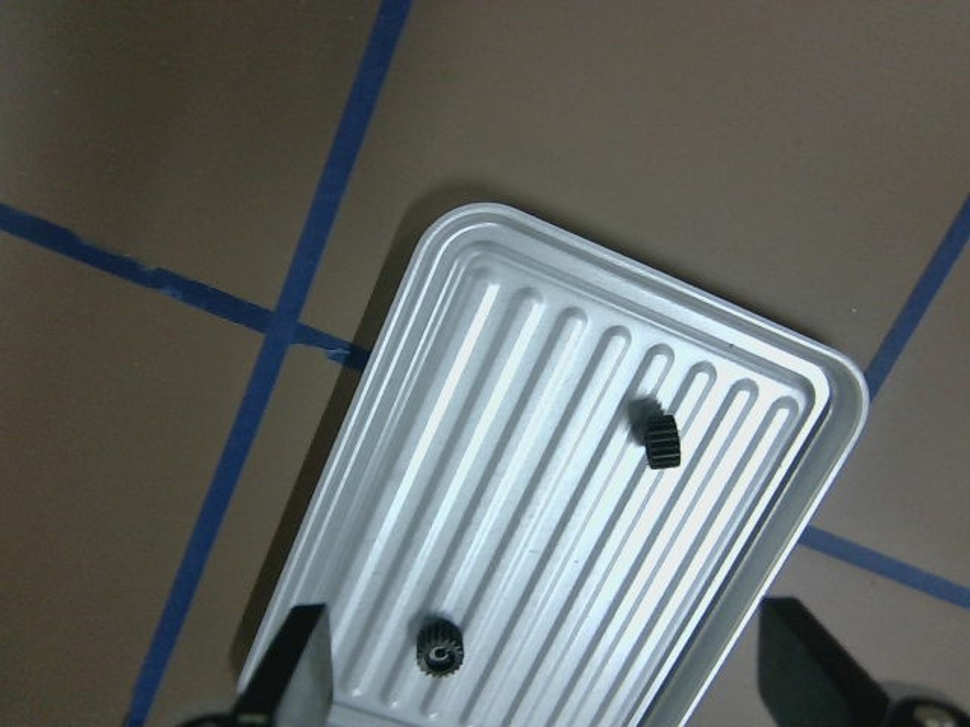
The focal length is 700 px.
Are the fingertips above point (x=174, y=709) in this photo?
Yes.
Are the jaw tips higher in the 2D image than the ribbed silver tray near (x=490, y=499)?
No.
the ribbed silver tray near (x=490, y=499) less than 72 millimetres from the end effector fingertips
No.
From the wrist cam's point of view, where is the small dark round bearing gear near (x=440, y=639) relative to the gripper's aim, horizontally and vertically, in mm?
Left 33 millimetres; down 81 millimetres.
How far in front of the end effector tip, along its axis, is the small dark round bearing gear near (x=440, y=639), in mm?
143 millimetres.
